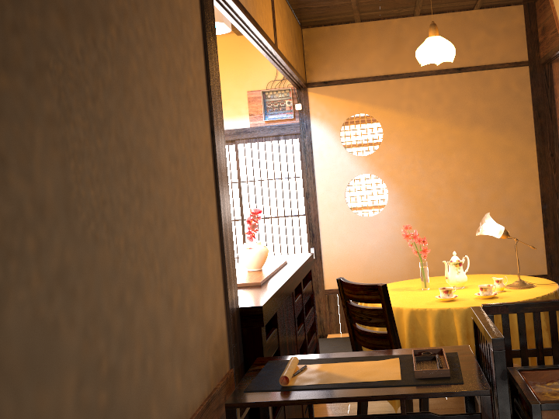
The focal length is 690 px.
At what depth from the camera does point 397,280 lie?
6.71m

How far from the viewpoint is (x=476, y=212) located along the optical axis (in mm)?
6563

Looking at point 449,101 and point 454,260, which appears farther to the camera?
point 449,101

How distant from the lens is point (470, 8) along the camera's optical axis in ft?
21.2

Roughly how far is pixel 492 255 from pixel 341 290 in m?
3.24

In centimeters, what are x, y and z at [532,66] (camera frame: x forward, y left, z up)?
(641, -242, 137)

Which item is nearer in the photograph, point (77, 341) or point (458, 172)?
point (77, 341)

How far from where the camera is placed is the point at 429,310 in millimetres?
4072

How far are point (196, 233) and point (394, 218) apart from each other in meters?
4.39

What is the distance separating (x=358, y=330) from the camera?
12.2ft

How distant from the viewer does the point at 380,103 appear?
6.66m

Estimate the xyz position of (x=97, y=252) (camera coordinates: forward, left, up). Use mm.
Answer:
(1681, 436, -102)

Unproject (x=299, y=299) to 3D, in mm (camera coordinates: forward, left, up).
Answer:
(4376, -127, -564)

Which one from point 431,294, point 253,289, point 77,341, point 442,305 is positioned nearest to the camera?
point 77,341

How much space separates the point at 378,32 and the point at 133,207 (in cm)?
519

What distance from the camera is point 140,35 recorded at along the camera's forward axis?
6.88ft

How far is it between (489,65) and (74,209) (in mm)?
5659

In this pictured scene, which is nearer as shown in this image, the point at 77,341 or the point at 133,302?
the point at 77,341

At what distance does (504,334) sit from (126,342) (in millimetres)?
1609

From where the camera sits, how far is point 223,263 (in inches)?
113

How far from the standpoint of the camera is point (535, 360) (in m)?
4.07

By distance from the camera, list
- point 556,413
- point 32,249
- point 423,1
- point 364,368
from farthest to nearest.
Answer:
point 423,1 → point 364,368 → point 556,413 → point 32,249

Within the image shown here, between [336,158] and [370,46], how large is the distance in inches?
45.4
